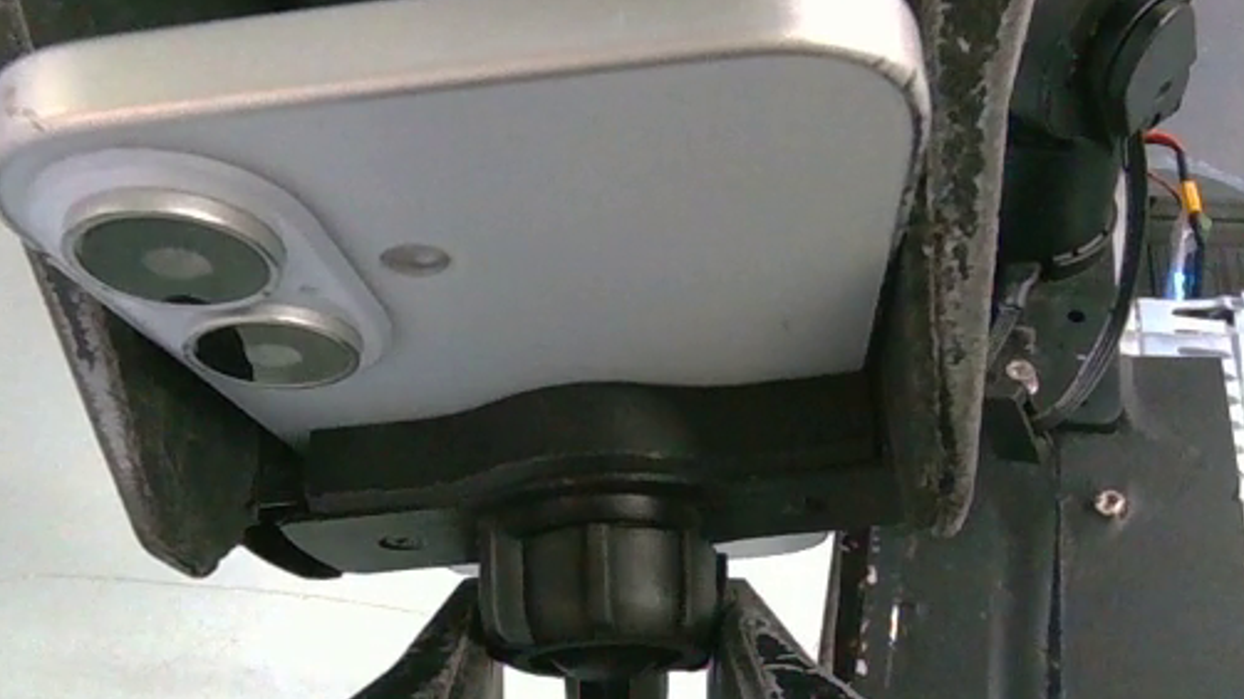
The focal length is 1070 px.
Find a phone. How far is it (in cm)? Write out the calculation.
Position in the image: (427, 204)
Endpoints: (53, 258), (921, 148)
Size in the image = √((921 − 53)² + (258 − 148)²) = 875 px
Physical size ≈ 6.6 cm
Depth = focal length × physical size ÷ size in the image = 1070 × 6.6 ÷ 875 = 8.1 cm
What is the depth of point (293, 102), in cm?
7.0
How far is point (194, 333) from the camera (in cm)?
9.4
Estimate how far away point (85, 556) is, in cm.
40.0
